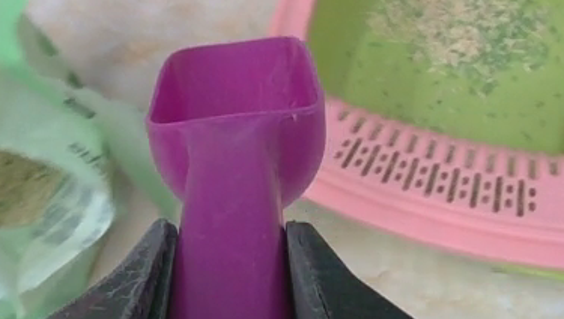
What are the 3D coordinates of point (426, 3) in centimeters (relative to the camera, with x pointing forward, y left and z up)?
(56.3, -12.4, 13.5)

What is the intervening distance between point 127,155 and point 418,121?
0.25 metres

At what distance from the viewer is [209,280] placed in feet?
0.41

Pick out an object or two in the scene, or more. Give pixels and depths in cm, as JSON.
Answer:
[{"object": "litter", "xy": [450, 17], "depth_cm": 55.5}]

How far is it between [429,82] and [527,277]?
0.555 feet

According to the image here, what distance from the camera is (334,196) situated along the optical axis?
412 mm

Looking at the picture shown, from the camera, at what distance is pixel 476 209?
1.263 feet

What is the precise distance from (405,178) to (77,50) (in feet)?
1.13

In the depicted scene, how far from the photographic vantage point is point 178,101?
0.22 metres

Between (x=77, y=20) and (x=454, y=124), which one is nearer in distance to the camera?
(x=454, y=124)

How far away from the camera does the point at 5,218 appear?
1.386 ft

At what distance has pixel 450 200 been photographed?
1.291ft

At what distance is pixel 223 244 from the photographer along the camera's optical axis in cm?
13.3

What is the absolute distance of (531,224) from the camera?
377 mm

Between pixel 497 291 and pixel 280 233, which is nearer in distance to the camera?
pixel 280 233

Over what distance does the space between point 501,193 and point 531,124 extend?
0.468ft

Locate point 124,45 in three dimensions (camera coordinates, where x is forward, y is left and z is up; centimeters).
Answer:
(58.8, 14.5, 10.4)

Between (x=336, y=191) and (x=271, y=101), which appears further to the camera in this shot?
(x=336, y=191)
